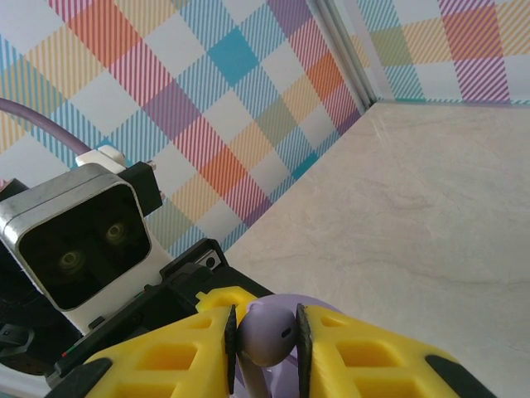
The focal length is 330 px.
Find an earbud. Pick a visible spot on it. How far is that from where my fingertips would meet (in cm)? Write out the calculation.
Where the fingertips would meet: pixel (266, 323), depth ≈ 9.3 cm
Earbud: pixel (267, 332), depth ≈ 8.4 cm
Ahead = object depth - fingertip depth = 8.4 - 9.3 = -0.9 cm
Right of the fingertips ≈ 0.0 cm
Down from the fingertips ≈ -0.1 cm
Straight-line distance = sqrt(ahead^2 + right^2 + down^2) = sqrt((-0.9)^2 + 0.0^2 + (-0.1)^2) = 0.9 cm
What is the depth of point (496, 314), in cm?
36.0
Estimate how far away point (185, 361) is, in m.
0.070
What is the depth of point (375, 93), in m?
0.847
